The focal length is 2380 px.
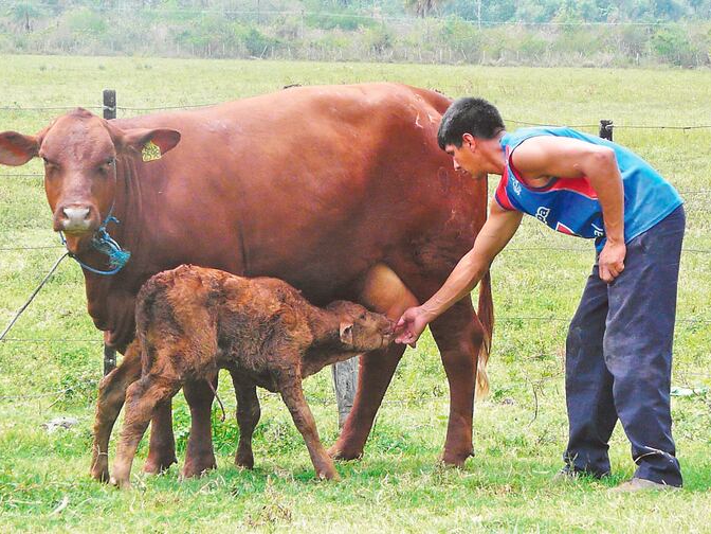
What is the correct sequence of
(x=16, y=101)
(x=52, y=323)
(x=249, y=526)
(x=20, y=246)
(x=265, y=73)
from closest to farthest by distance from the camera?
(x=249, y=526) < (x=52, y=323) < (x=20, y=246) < (x=16, y=101) < (x=265, y=73)

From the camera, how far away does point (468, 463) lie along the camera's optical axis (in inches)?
625

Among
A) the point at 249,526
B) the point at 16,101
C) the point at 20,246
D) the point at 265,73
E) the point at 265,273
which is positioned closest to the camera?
the point at 249,526

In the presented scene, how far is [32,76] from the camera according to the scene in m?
65.4

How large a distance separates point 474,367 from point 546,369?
5.73 m

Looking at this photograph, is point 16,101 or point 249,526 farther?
point 16,101

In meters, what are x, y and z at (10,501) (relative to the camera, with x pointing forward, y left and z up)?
(11.85, 1.72, -1.16)

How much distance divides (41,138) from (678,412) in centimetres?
668

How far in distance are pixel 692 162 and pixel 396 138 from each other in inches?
1136

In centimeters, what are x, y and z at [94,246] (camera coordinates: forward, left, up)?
(1356, 148, 12)

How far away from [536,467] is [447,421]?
3.82m

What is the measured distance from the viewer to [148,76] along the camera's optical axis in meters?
68.5

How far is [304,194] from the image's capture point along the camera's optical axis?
49.1ft

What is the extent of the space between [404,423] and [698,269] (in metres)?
12.5

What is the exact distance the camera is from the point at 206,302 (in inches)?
529

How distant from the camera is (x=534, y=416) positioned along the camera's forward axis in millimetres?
18594

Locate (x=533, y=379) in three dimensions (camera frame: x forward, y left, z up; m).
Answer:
(21.50, -1.61, -1.02)

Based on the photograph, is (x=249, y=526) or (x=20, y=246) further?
(x=20, y=246)

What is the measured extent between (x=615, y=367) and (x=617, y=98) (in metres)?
53.5

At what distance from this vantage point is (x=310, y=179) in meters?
15.0

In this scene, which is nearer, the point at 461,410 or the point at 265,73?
the point at 461,410

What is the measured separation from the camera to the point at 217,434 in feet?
55.9

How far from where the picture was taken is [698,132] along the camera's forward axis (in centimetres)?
5088
